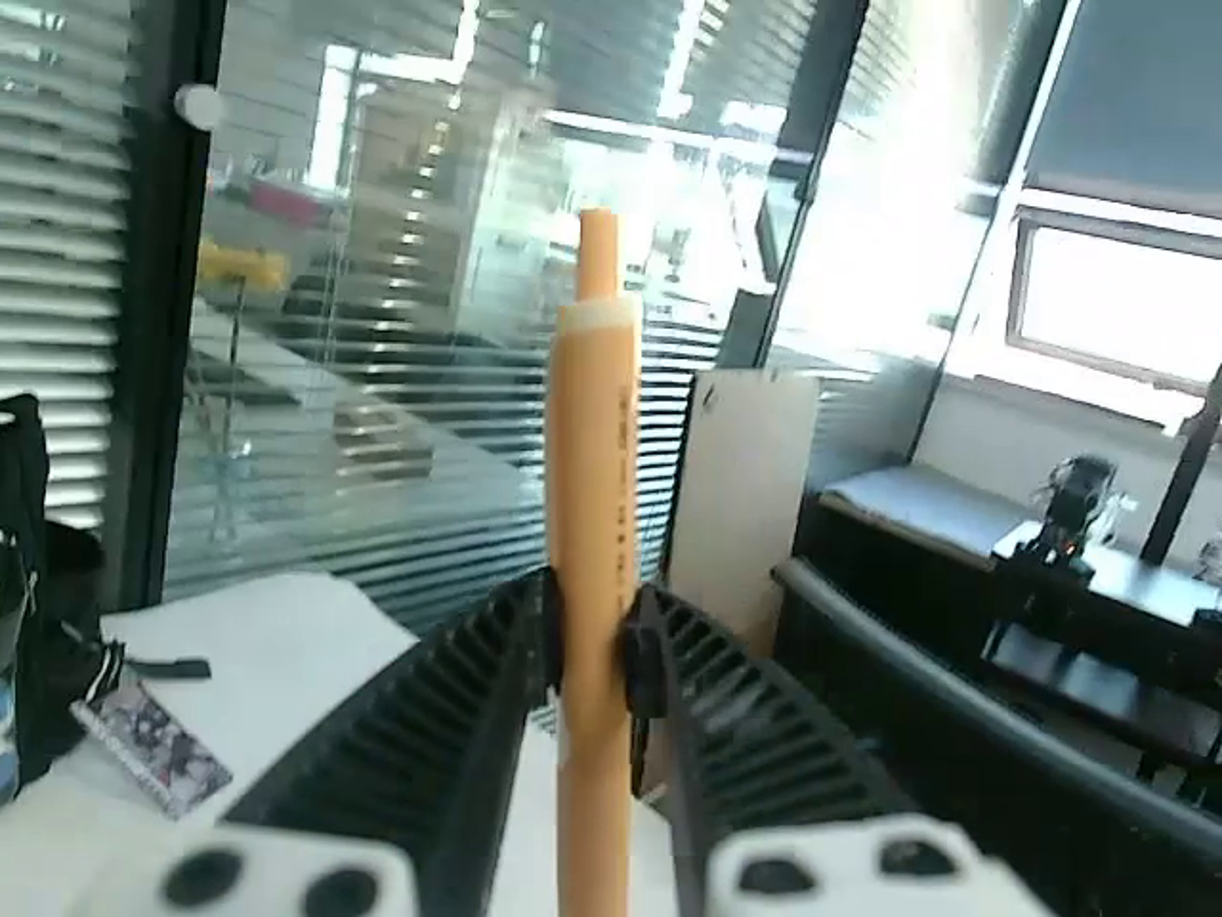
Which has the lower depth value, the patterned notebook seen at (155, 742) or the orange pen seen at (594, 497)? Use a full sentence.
Weighing the patterned notebook seen at (155, 742) against the orange pen seen at (594, 497) for camera distance, the nearer is the orange pen.
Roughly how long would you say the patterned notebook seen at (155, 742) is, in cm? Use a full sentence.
Judging from the image, the patterned notebook seen at (155, 742) is about 10.2 cm long.
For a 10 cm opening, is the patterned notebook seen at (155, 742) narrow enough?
Yes.
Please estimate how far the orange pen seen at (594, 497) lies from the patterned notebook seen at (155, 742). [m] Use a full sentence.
The distance from the orange pen seen at (594, 497) to the patterned notebook seen at (155, 742) is 0.597 m.
